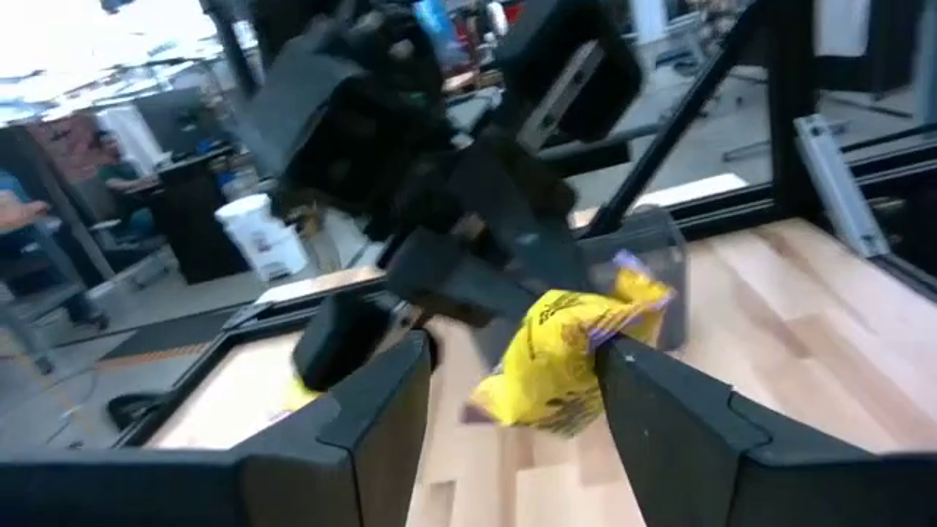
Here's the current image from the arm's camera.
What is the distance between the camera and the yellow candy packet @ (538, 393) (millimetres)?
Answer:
About 114 mm.
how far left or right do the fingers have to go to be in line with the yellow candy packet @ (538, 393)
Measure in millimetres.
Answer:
It comes to 6 mm right.
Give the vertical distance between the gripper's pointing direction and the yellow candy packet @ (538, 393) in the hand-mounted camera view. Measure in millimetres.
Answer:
Approximately 12 mm down.
